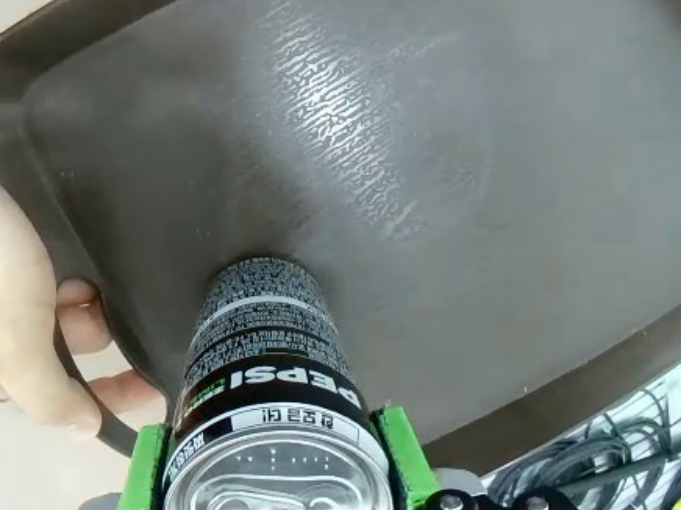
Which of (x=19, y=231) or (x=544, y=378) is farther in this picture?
(x=544, y=378)

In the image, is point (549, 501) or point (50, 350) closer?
point (549, 501)

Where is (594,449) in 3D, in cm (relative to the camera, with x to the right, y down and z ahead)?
(36.7, 27.2, 71.8)

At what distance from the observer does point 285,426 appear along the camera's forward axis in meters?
0.121

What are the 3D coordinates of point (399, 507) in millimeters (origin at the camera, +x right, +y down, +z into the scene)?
(15, 61, 127)

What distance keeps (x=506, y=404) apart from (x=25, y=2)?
0.448m

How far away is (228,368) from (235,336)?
0.025m

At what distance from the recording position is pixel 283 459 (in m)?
0.120

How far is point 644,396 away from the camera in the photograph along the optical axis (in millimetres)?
749

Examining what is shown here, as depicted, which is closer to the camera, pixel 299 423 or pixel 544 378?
pixel 299 423

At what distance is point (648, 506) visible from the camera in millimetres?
828

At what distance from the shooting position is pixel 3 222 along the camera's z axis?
6.20 inches

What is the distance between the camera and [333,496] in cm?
12.3

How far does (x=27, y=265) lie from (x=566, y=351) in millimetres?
315

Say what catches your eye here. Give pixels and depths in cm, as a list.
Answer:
- Pepsi can (260, 347): 16.3 cm

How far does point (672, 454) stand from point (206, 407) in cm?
88.5

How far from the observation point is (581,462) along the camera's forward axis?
0.736 meters

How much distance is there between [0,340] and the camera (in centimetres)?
16.3
